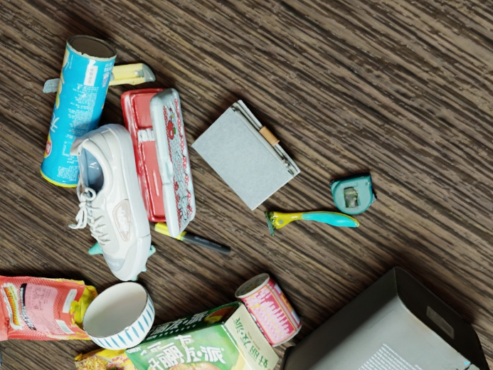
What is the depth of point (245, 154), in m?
0.89
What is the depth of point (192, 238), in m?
0.99
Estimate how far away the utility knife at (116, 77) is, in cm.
94.9
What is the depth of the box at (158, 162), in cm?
92.5
